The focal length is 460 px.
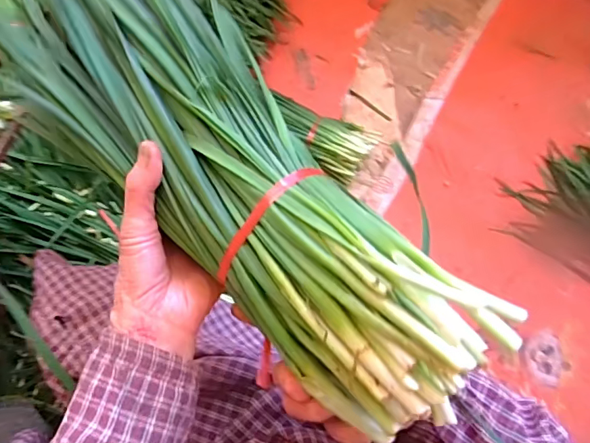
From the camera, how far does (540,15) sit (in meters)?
1.291

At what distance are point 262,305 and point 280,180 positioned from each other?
7.0 cm

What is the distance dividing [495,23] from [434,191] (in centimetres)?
54.3

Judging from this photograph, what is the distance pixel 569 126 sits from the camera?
116.1 centimetres

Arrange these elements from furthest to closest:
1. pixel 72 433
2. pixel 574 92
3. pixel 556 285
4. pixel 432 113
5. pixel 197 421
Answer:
1. pixel 574 92
2. pixel 432 113
3. pixel 556 285
4. pixel 197 421
5. pixel 72 433

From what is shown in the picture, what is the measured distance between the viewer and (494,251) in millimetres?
983

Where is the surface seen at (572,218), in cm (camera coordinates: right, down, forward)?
(56.0, -0.4, 103.7)

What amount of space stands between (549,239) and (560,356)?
23.5 cm

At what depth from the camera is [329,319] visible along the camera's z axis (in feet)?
0.763

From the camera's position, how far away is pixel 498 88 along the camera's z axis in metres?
1.189

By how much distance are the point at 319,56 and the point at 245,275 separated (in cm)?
97.3

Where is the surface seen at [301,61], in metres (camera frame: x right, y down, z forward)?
(0.006, -0.381, 1.111)

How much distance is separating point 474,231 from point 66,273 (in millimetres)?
803

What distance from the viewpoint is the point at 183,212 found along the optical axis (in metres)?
0.275

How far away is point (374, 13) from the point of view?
122.5 cm

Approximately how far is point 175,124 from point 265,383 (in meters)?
0.170

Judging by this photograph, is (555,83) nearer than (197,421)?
No

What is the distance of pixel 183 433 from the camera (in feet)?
0.910

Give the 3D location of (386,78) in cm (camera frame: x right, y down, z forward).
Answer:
(20.3, -33.5, 112.6)

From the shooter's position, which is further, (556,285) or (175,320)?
(556,285)

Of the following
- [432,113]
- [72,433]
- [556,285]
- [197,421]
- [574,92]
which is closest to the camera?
[72,433]

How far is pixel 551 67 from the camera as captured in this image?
49.19 inches

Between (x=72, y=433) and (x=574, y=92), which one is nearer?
(x=72, y=433)
